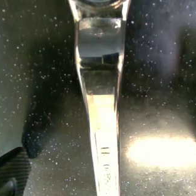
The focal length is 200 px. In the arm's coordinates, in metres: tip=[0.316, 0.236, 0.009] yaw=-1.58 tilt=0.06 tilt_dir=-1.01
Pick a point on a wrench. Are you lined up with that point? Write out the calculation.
Wrench: pixel (99, 73)
Where the gripper would land: (116, 159)
Offset right in the picture ≈ -0.006 m
Offset up in the picture ≈ 0.046 m
Picture right, in the arm's axes = (cos(yaw), sin(yaw)) = (cos(-1.58), sin(-1.58)) = (-0.009, -1.000)
Picture up, in the arm's axes = (-sin(yaw), cos(yaw)) = (1.000, -0.009)
Move = offset right × picture right + offset up × picture up = -0.006 × (-0.009, -1.000) + 0.046 × (1.000, -0.009) = (0.046, 0.006) m
Goal = tip + move = (0.316, 0.236) + (0.046, 0.006) = (0.362, 0.242) m
Distance to move = √(0.046² + 0.006²) = 0.046 m
Lined up (within 0.02 m)? 0.046 ≥ 0.02, so no
